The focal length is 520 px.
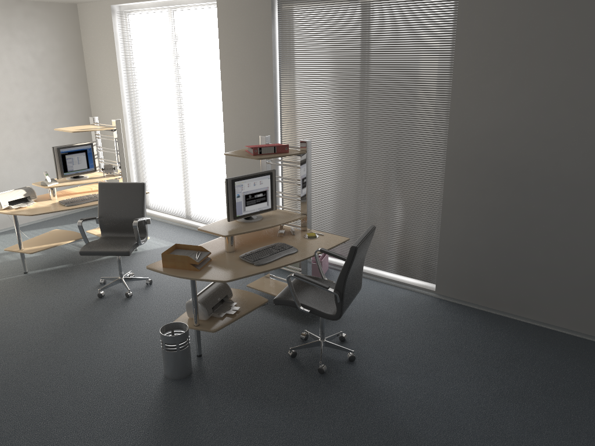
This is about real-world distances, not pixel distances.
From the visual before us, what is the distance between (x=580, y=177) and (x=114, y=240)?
4.24 metres

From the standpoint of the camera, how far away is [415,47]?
464 centimetres

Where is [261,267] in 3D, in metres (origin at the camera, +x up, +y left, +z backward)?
(-0.34, 0.27, -3.96)

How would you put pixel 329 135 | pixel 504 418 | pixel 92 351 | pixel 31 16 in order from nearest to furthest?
1. pixel 504 418
2. pixel 92 351
3. pixel 329 135
4. pixel 31 16

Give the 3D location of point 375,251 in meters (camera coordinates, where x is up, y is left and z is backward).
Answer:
(-0.30, -0.82, -5.47)

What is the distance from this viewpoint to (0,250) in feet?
21.1

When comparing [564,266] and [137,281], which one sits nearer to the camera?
[564,266]

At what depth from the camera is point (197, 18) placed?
6284 mm

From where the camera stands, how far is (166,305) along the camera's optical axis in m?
4.96

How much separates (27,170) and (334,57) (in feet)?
15.5

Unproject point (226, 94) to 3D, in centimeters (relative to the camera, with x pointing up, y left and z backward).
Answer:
(152, 84, -607)

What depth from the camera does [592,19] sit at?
3.73 metres

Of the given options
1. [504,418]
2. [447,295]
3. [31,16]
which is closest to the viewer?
[504,418]

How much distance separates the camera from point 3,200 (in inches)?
216

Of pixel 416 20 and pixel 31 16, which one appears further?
pixel 31 16

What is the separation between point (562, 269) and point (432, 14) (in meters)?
2.43

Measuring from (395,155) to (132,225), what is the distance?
2.76 metres

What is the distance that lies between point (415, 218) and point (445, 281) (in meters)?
0.67

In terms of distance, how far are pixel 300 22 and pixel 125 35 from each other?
296cm

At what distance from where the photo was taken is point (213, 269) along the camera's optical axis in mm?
3922

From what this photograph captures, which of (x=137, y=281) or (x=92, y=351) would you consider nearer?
(x=92, y=351)

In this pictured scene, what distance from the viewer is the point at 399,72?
15.7 ft

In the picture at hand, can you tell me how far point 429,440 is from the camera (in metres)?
3.20
